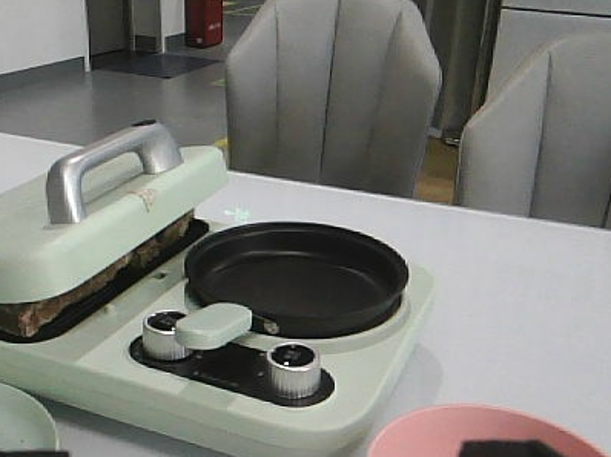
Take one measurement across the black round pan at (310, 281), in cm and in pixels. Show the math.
True size ≈ 15.6 cm
Edge pixels: (189, 279), (407, 279)
Apparent size = 407 - 189 = 218 px
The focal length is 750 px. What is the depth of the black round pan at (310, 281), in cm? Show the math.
Distance from the camera = focal length · true size / apparent size = 750 · 15.6 / 218 = 53.7 cm
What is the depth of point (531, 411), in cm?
53.4
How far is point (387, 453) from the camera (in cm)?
40.4
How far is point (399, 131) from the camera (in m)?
1.716
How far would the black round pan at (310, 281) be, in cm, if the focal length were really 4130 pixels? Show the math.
Distance from the camera = focal length · true size / apparent size = 4130 · 15.6 / 218 = 295.5 cm
